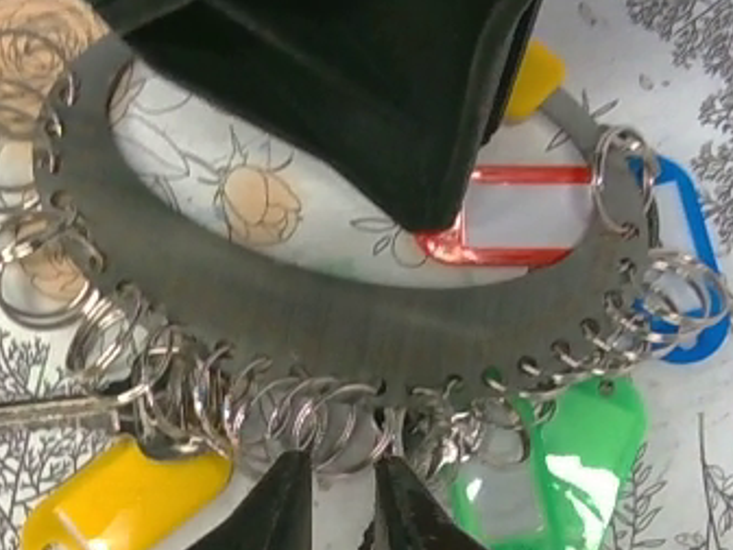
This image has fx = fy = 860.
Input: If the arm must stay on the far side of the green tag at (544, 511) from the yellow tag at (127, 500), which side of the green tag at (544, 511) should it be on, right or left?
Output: Right
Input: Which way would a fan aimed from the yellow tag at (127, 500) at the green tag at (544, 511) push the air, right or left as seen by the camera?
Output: Right
